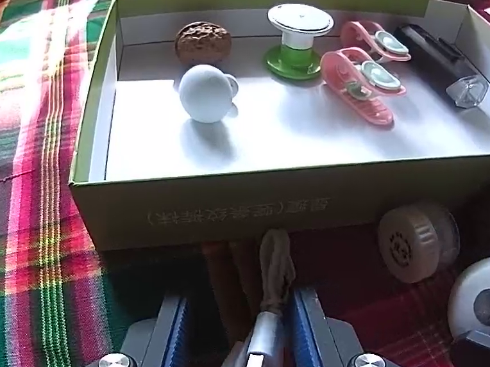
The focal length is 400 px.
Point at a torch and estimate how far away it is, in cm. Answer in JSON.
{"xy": [443, 64], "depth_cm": 19.7}
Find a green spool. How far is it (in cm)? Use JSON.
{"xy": [295, 41], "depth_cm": 19.2}
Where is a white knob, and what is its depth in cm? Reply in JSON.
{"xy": [206, 93], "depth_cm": 16.7}
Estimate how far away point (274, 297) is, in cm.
12.3
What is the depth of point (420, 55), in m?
0.21
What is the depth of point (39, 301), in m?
0.12
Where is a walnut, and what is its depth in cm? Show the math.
Location: (204, 41)
Opposite edges: (174, 44), (231, 42)
Span in the image = √((231 − 174)² + (44 − 42)²) = 57 px
Real span ≈ 2.9 cm
Depth = focal length × real span ÷ span in the image = 400 × 2.9 ÷ 57 = 20.4 cm
